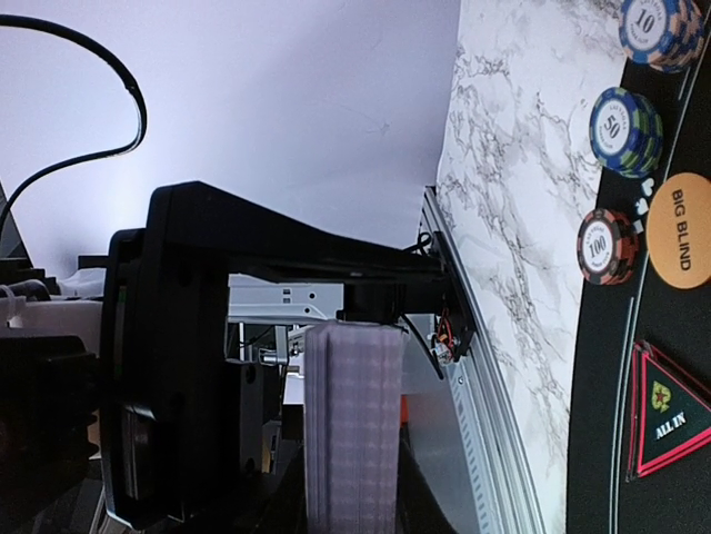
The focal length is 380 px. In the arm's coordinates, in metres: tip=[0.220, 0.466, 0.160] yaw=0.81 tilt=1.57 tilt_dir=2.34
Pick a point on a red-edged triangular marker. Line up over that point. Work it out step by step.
Red-edged triangular marker: pixel (664, 397)
Where the gripper would land: (707, 411)
Offset right in the picture ~ -0.009 m
Offset up in the picture ~ 0.021 m
Picture right, in the arm's axes = (cos(yaw), sin(yaw)) = (cos(0.81), sin(0.81)) = (0.689, 0.724)
Picture up, in the arm's axes = (-sin(yaw), cos(yaw)) = (-0.724, 0.689)
Move = offset right * picture right + offset up * picture up = -0.009 * (0.689, 0.724) + 0.021 * (-0.724, 0.689) = (-0.021, 0.008) m
New position = tip + move = (0.220, 0.466) + (-0.021, 0.008) = (0.199, 0.474) m
Length of the move = sqrt((-0.021)**2 + 0.008**2) = 0.022 m
Lined up before the move (within 0.02 m)? 0.022 >= 0.02, so no
